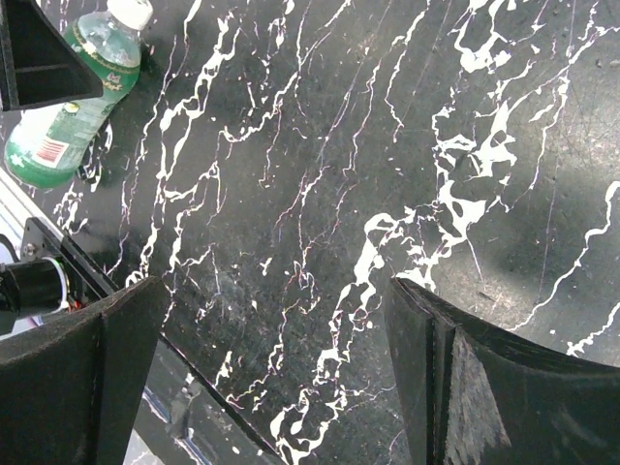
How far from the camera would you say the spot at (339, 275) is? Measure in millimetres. The camera is 288 millimetres from the spot at (339, 275).
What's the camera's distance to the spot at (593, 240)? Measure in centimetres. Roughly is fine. Approximately 21 centimetres.
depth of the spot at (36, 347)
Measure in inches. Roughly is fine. 3 inches.
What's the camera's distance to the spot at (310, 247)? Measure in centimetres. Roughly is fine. Roughly 30 centimetres from the viewpoint.
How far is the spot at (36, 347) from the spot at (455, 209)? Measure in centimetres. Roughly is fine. ~22 centimetres
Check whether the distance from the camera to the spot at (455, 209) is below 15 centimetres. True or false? false
